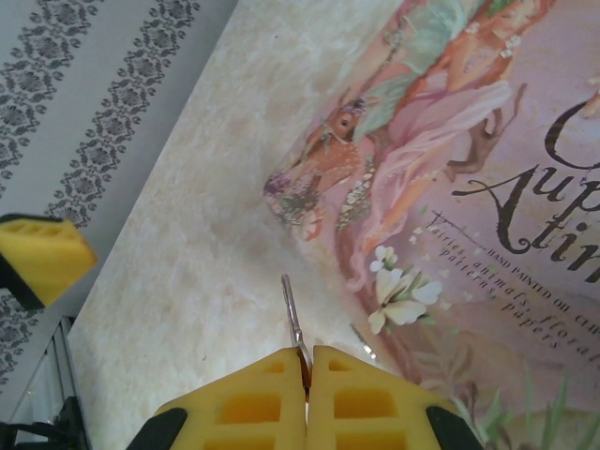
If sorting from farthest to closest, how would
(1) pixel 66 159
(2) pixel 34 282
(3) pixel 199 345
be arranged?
(1) pixel 66 159 > (3) pixel 199 345 > (2) pixel 34 282

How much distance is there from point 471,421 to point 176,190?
50.1 cm

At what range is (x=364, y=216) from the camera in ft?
0.57

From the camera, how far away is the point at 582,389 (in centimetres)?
9.9

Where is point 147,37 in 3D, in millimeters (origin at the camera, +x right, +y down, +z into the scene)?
(-270, -339, 645)

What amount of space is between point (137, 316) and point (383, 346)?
42.7 cm

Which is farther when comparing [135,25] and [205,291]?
[135,25]

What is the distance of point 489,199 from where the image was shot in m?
0.14

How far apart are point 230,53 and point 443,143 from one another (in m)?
0.53

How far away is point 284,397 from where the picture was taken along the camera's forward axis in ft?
0.22

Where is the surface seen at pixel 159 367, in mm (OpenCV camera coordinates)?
(-155, 153, 405)

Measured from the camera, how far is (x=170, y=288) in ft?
1.48

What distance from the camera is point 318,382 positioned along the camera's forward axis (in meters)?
0.07

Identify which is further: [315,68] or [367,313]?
[315,68]

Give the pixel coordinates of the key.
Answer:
[292, 320]

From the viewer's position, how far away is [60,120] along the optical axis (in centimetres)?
60.6

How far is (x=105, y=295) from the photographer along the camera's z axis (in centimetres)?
58.7

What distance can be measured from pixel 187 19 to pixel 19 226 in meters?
0.60
